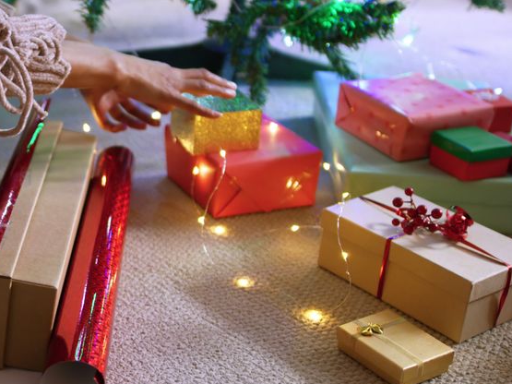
<question>please estimate depth for the red wrapped present at pixel (249, 173)</question>
<answer>Roughly 1.66 m.</answer>
